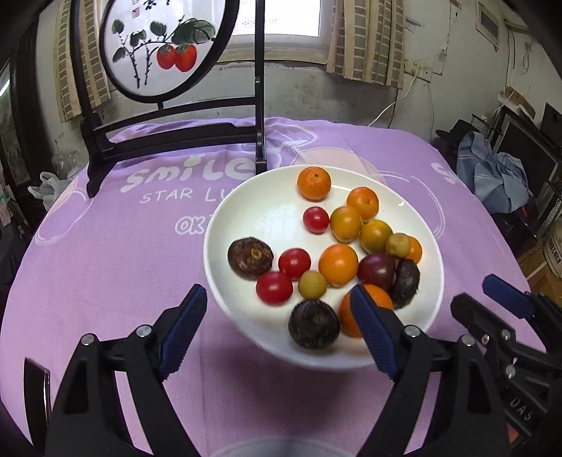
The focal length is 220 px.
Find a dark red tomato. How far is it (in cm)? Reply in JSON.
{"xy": [274, 288], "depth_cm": 17.1}
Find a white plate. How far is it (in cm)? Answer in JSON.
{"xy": [266, 208], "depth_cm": 26.2}
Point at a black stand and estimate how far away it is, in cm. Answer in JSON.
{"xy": [104, 153], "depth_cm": 31.6}
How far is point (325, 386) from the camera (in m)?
0.142
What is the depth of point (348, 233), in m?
0.219
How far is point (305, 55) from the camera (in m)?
0.675
